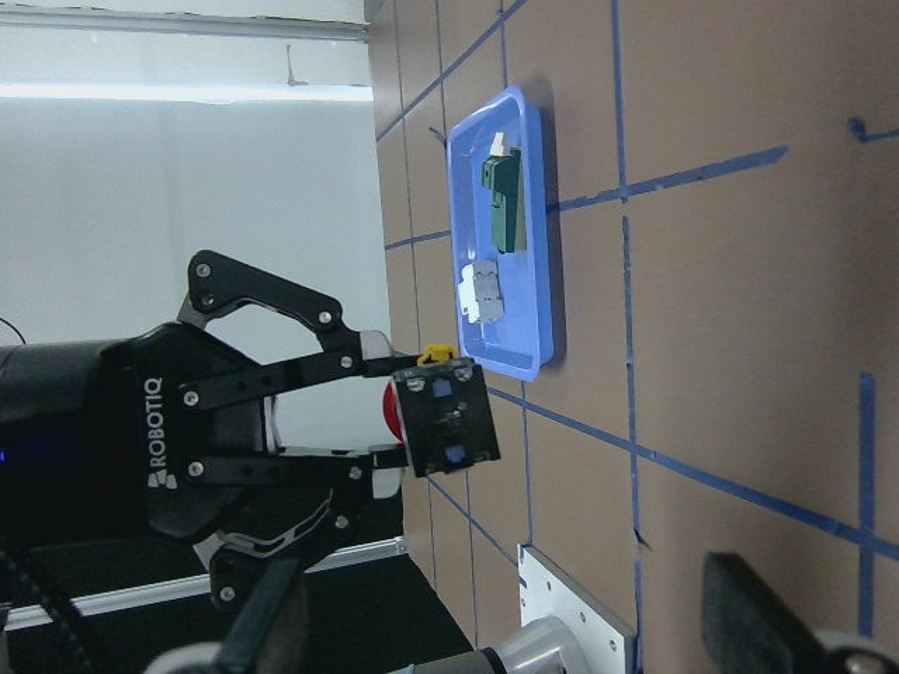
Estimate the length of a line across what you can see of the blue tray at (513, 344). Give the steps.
Real span ≈ 33.3 cm
Edge pixels: (491, 100), (506, 374)
Apparent span = √((506 − 491)² + (374 − 100)²) = 274 px
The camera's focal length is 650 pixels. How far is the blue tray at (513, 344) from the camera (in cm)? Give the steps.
Depth = focal length × real span / apparent span = 650 × 33.3 / 274 = 79.0 cm
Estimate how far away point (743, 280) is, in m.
0.47
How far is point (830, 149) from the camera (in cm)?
39.0
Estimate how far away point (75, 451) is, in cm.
21.6
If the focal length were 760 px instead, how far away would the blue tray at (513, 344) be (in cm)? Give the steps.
Depth = focal length × real span / apparent span = 760 × 33.3 / 274 = 92.4 cm
